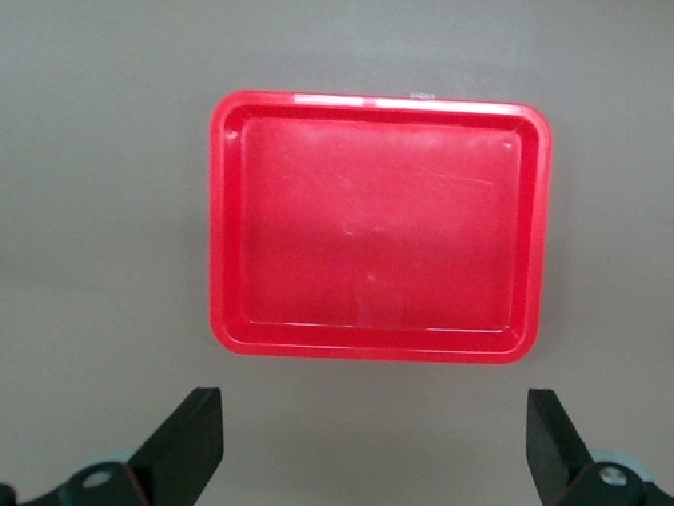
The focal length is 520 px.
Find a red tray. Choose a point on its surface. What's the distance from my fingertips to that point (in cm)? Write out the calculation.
Where the fingertips would meet: pixel (376, 400), depth ≈ 16.4 cm
Red tray: pixel (231, 226), depth ≈ 51.9 cm
Ahead = object depth - fingertip depth = 51.9 - 16.4 = 35.5 cm
Right of the fingertips ≈ -16.7 cm
Down from the fingertips ≈ -4.1 cm
Straight-line distance = √(ahead² + right² + down²) = √(35.5² + (-16.7)² + (-4.1)²) = 39.4 cm
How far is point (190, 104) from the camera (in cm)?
52.1
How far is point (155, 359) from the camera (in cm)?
55.0
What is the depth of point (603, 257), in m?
0.551
